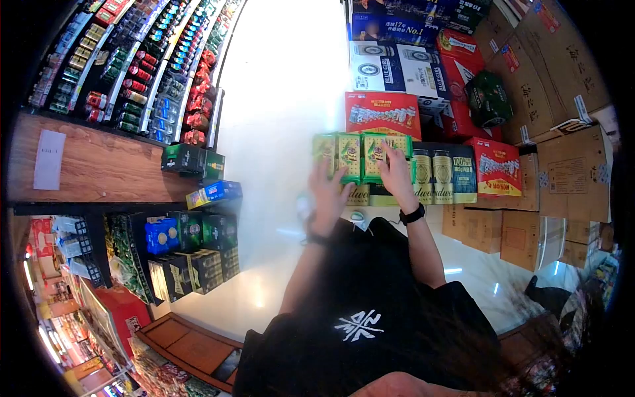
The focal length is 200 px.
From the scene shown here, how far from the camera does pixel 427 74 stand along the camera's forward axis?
0.625m

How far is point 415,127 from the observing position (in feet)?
2.082

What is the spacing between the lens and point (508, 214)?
65.8 cm

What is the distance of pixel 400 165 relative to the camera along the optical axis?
445 mm

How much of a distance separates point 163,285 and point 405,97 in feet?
4.984

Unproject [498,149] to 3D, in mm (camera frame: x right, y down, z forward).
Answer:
(688, -189, 525)

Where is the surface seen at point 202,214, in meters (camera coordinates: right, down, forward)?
(-0.842, 0.115, 1.318)

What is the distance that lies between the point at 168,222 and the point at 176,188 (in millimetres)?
336

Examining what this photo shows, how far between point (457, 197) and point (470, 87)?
0.482m

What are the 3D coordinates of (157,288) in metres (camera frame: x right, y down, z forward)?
(-0.962, 0.537, 0.846)

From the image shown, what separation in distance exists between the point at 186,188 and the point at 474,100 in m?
1.809

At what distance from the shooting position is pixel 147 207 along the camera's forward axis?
102.5 cm

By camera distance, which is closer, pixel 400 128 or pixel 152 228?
pixel 400 128

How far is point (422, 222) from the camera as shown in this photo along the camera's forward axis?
418 mm

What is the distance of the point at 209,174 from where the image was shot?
4.783ft

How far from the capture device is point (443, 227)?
1.272 metres

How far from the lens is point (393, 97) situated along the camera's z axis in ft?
2.137

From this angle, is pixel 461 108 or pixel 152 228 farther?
pixel 152 228

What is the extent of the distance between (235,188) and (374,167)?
126.2 cm

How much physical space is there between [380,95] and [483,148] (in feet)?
1.433
